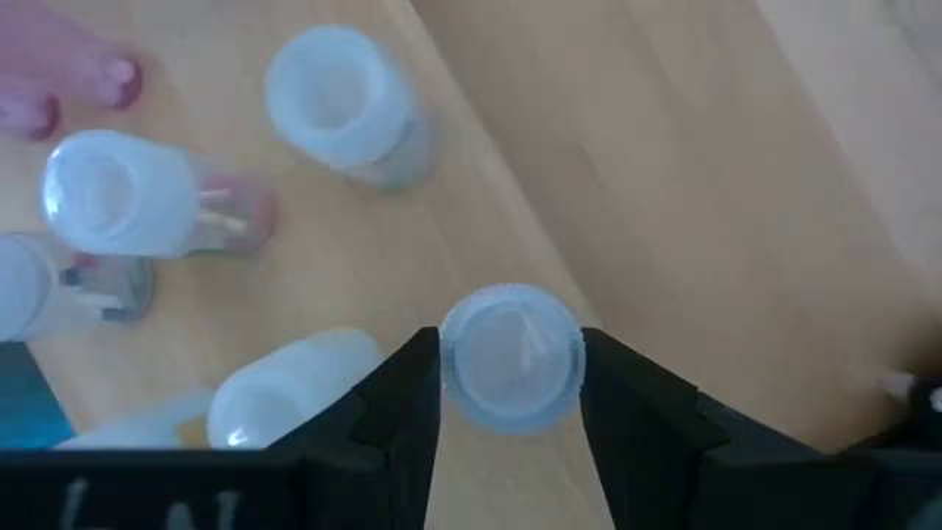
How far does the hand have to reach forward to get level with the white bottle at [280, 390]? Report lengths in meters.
0.013 m
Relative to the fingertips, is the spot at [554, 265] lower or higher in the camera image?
higher
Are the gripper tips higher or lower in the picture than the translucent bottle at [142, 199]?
lower
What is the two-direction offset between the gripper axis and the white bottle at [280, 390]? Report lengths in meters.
left: 0.062 m / down: 0.022 m
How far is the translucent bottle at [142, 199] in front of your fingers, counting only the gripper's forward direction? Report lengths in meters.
0.023 m
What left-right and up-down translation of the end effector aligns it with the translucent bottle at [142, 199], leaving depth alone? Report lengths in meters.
left: 0.094 m / up: 0.029 m
